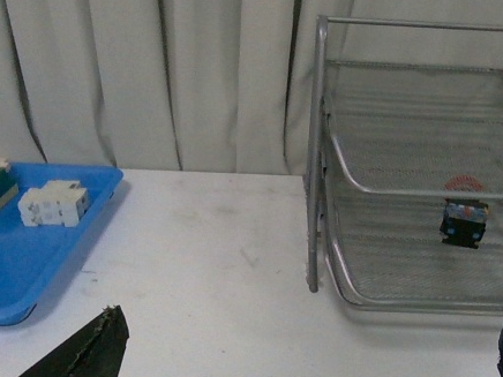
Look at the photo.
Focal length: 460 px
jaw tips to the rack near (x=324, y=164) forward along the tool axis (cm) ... 36.4
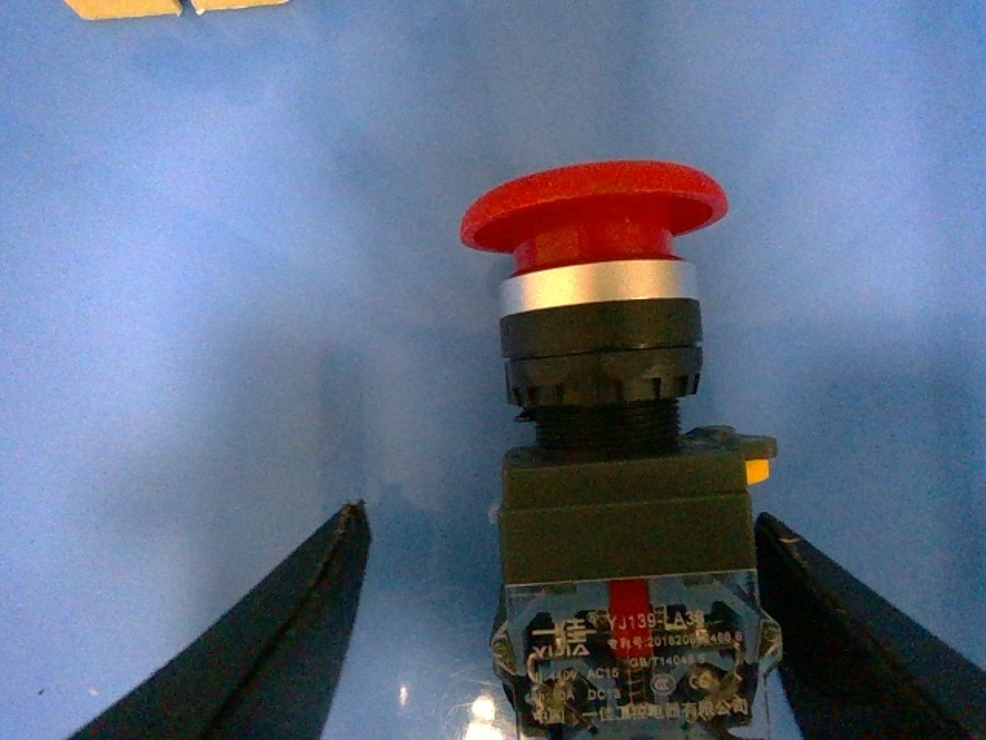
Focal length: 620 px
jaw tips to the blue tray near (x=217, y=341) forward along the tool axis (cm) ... 2.8
